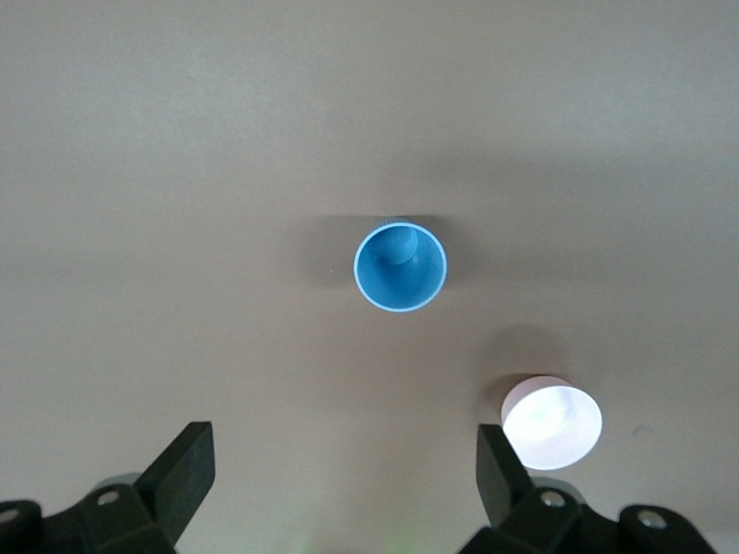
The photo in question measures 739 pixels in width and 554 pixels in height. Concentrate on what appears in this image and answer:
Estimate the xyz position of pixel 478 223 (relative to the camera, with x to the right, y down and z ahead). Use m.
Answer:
(0.117, -0.065, 0.498)

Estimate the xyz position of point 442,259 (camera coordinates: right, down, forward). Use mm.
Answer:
(64, -21, 412)

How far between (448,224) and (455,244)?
2.4 cm

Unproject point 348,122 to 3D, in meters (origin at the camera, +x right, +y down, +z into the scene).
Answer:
(-0.026, -0.165, 0.462)

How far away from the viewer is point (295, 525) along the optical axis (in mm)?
632

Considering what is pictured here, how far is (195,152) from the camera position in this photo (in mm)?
468

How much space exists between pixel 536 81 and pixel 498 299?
238mm

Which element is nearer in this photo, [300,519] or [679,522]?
[679,522]

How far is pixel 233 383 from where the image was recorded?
1.827ft

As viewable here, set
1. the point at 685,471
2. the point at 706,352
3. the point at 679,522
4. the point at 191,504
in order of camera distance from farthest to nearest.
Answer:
the point at 685,471, the point at 706,352, the point at 191,504, the point at 679,522

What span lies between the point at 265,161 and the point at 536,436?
18.43 inches

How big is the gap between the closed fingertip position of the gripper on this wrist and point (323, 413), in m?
0.426

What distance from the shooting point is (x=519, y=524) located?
99mm

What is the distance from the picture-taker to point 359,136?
46.6cm

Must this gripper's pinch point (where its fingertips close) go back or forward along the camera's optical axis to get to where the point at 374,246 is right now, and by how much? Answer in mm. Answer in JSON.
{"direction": "forward", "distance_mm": 338}

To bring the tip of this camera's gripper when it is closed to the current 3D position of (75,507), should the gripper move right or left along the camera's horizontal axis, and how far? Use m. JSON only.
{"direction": "left", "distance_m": 0.060}

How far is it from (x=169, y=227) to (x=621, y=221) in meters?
0.505

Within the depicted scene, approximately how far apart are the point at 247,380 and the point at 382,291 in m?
0.227

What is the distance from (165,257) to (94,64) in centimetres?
20.4

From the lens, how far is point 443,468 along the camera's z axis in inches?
23.80

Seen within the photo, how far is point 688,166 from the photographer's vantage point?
48.2 centimetres

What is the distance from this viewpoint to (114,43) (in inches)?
17.09

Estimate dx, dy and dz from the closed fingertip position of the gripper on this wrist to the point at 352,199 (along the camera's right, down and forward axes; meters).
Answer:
(-0.012, -0.152, 0.323)

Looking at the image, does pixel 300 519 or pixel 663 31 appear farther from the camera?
pixel 300 519

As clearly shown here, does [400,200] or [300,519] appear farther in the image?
[300,519]

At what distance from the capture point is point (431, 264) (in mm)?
451

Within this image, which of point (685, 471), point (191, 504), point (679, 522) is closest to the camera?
point (679, 522)
